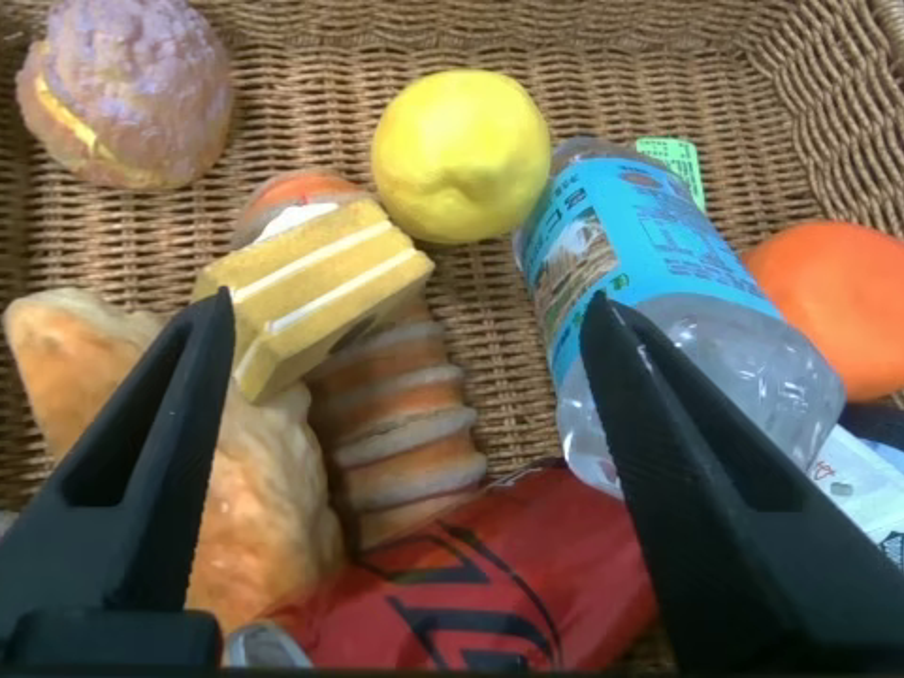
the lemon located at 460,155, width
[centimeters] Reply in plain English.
From the image, the width of the lemon located at 460,155 is estimated at 6.3 cm.
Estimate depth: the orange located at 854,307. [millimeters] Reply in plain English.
The orange located at 854,307 sits 220 mm from the camera.
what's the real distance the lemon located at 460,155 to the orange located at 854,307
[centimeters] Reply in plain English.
Going straight from the lemon located at 460,155 to the orange located at 854,307 covers 15.6 cm.
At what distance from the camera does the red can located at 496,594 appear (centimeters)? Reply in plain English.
The distance between the lens and the red can located at 496,594 is 14.2 cm.
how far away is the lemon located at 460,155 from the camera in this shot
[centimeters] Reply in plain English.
Looking through the camera, the lemon located at 460,155 is about 20.3 cm away.
